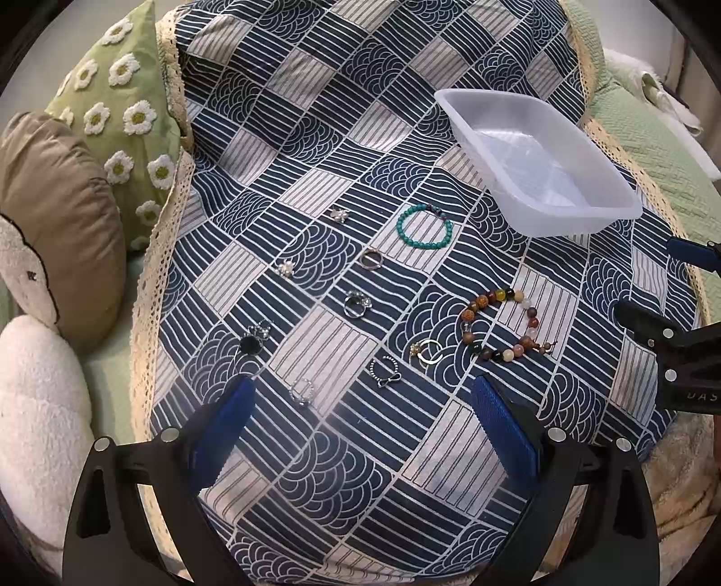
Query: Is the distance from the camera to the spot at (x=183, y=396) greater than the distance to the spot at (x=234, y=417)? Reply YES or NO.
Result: YES
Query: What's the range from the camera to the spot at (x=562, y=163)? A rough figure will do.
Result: approximately 30 cm
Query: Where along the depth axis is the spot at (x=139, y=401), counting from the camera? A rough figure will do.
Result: approximately 22 cm
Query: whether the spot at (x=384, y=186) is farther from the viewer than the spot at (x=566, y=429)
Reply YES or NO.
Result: YES
